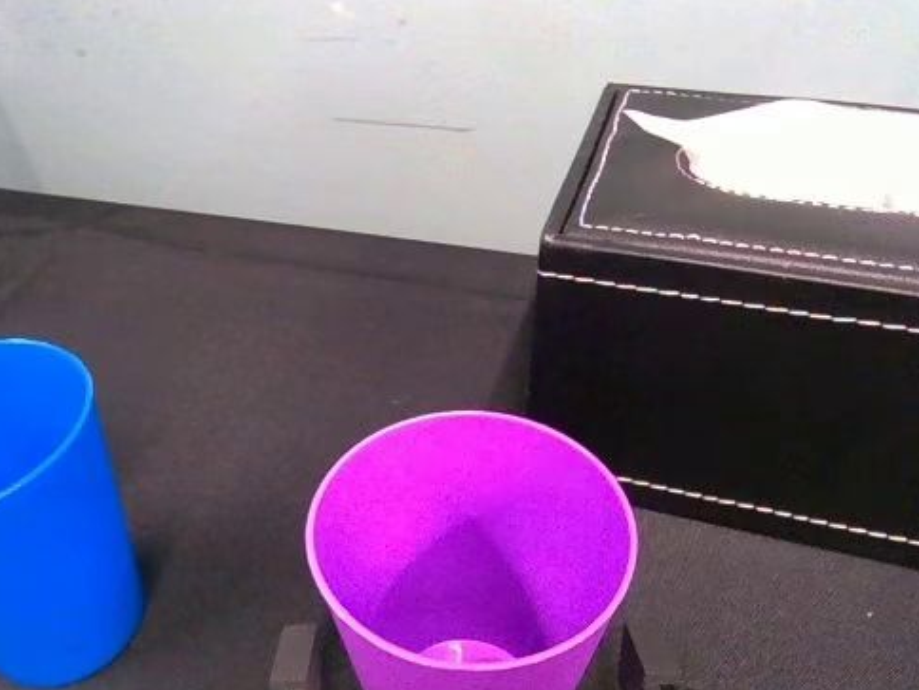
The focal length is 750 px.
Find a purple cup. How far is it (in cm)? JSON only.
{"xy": [473, 535], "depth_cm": 18.9}
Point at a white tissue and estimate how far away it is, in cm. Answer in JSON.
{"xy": [809, 153], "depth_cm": 22.1}
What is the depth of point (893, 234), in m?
0.20
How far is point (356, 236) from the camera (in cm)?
39.0
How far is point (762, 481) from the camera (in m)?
0.23
